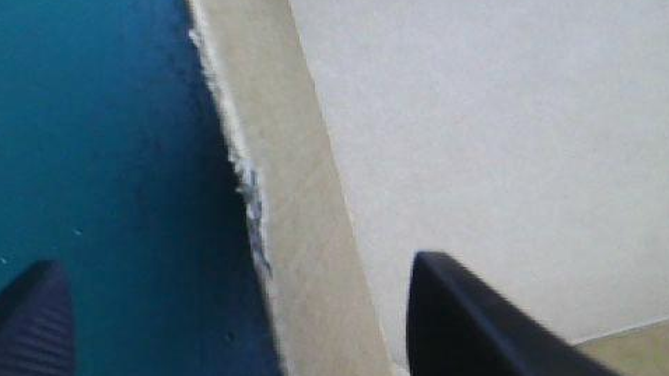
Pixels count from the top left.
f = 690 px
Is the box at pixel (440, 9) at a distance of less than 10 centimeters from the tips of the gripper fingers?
No.
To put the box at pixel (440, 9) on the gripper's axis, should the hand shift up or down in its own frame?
Up.
